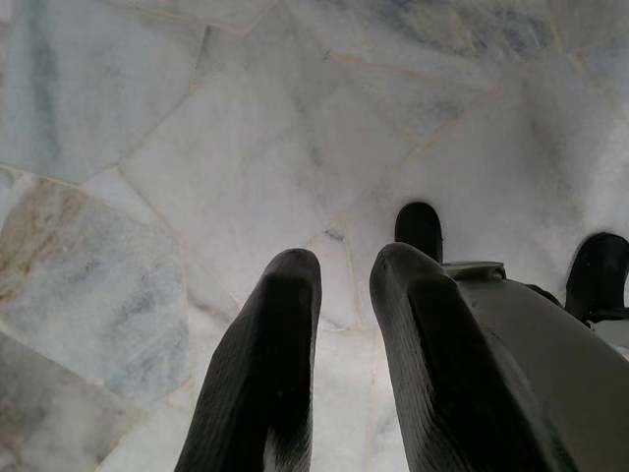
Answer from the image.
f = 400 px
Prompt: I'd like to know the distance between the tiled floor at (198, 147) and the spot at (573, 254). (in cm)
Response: approx. 63.5 centimetres

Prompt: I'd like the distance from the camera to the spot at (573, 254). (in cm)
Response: approx. 62.5 centimetres

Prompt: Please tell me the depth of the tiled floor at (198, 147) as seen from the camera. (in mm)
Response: approx. 689 millimetres

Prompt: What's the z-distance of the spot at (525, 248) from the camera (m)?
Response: approx. 0.634 metres

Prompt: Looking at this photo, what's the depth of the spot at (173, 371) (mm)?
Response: approx. 739 millimetres

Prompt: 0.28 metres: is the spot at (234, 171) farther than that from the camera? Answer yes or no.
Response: yes

